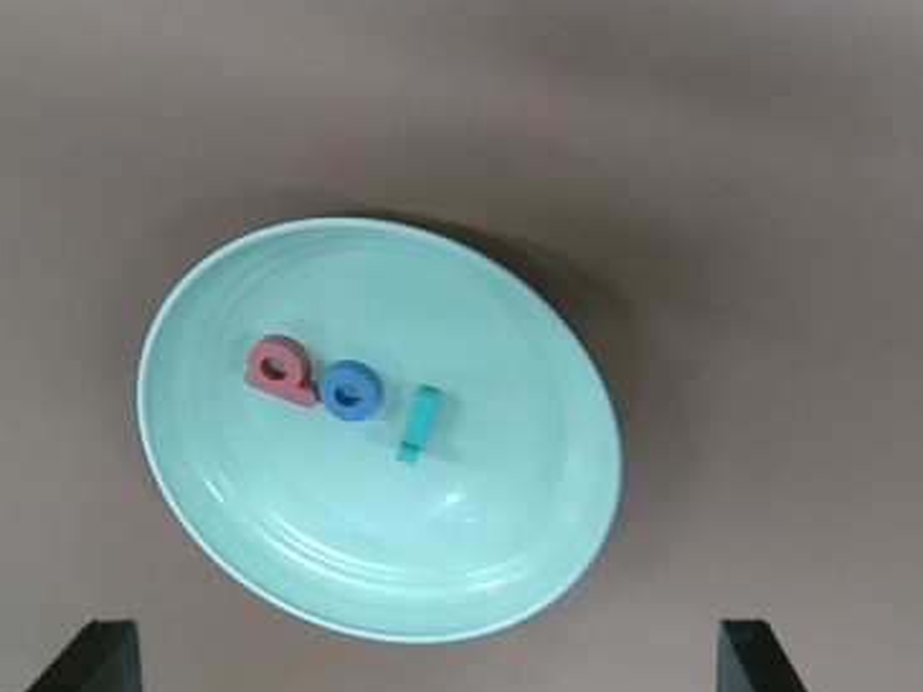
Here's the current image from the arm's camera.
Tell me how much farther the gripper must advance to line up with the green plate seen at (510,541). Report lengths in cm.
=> 25.0
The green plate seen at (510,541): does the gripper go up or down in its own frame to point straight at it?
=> down
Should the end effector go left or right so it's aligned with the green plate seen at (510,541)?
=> right
